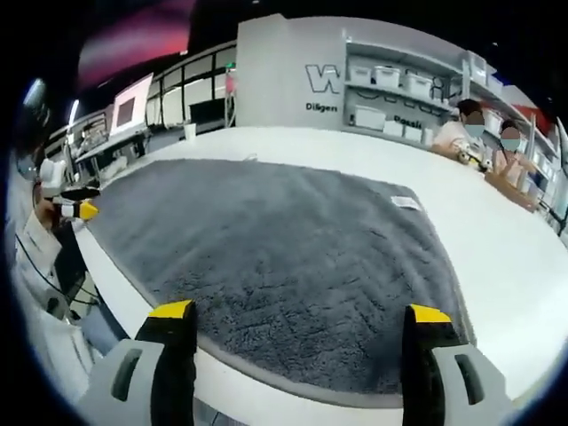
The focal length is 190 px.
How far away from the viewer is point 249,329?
108 mm

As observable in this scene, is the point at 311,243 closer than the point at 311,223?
Yes

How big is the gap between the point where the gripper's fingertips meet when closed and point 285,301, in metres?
0.019

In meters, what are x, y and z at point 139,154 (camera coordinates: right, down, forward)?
(-0.749, -0.319, 0.633)

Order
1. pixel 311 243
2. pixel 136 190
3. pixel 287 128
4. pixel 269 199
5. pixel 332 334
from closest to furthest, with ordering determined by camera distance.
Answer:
pixel 332 334, pixel 311 243, pixel 269 199, pixel 136 190, pixel 287 128

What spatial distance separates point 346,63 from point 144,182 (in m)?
2.832

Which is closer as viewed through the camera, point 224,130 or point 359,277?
point 359,277

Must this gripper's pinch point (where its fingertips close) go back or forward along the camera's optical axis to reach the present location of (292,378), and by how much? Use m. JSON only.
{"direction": "back", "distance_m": 0.047}

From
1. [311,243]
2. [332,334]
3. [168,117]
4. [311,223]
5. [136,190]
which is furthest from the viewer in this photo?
[168,117]

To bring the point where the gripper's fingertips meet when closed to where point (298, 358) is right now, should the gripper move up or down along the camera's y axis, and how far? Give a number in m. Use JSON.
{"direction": "down", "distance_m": 0.029}

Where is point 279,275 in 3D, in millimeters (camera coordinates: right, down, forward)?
(-13, 45, 149)

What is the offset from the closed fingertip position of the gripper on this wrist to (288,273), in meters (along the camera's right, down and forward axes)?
(-0.016, -0.012, 0.023)

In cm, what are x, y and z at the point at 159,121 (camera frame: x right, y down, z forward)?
(-399.4, -293.8, 387.0)

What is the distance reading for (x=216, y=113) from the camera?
9.575ft

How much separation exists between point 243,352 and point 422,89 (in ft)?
8.063

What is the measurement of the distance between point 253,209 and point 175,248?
0.107 m

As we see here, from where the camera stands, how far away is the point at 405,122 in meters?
2.096

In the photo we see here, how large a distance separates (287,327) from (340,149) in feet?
1.842

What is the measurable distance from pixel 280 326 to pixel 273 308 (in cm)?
1.5

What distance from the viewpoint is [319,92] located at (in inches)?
89.40

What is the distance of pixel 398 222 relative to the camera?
0.708 ft

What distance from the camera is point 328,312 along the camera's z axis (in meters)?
0.120

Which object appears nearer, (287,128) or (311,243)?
(311,243)

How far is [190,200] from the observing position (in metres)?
0.254

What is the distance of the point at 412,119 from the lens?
202.4 cm

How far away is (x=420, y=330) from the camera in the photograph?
6.6cm

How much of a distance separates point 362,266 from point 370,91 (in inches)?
111.03
